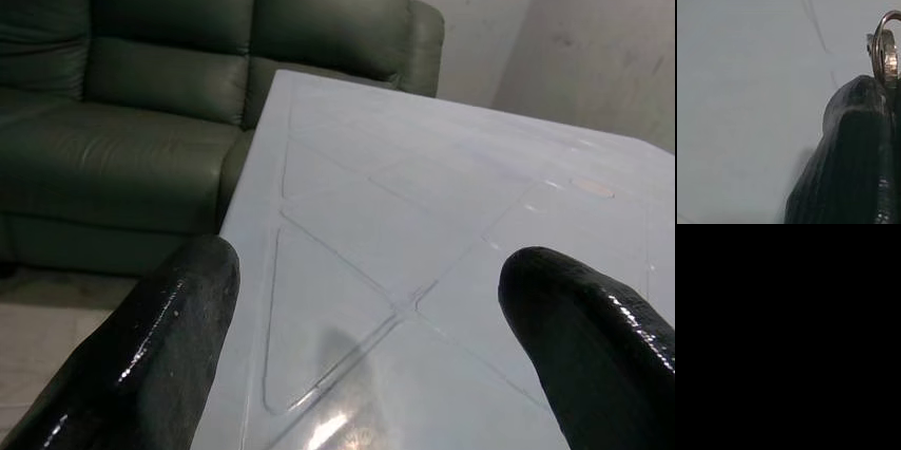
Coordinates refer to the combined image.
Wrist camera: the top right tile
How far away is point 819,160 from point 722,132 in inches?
4.31

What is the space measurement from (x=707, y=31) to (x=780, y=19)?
1.56 inches

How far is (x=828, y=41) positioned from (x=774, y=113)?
0.198 ft

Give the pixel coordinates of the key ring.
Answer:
[894, 42]

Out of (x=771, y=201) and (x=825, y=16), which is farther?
(x=825, y=16)

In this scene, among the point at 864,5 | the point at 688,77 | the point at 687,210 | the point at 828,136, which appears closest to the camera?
the point at 828,136

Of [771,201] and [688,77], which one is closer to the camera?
[771,201]

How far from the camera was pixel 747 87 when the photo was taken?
195 mm

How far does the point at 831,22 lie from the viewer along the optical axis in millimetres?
239

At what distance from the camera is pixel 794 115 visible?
7.26 inches

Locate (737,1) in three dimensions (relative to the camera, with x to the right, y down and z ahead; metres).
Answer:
(-0.028, -0.063, 0.248)

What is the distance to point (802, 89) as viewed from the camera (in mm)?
196

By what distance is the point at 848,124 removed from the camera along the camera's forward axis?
7.3 centimetres

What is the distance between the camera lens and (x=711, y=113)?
18.2 cm

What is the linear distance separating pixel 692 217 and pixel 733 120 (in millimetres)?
45

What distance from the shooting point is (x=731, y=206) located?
0.494 feet

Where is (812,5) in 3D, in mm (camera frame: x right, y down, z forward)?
(14, -62, 251)

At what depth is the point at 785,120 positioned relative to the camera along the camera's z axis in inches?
7.17
